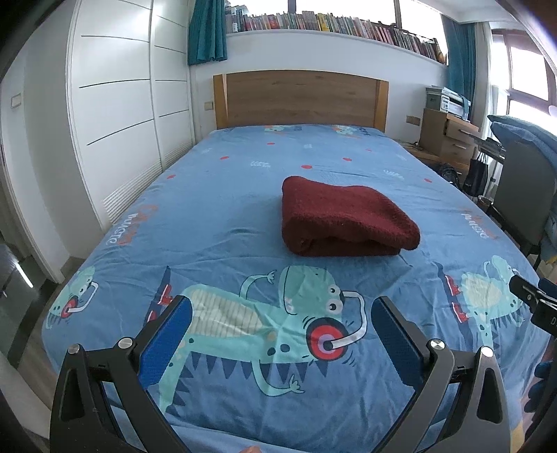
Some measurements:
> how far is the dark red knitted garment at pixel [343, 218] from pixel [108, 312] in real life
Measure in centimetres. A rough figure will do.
47 centimeters
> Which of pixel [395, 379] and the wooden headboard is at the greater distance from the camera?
the wooden headboard
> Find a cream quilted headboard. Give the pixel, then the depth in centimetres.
I don't see any cream quilted headboard in this image.
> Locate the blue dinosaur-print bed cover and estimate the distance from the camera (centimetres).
[226, 216], 52 centimeters
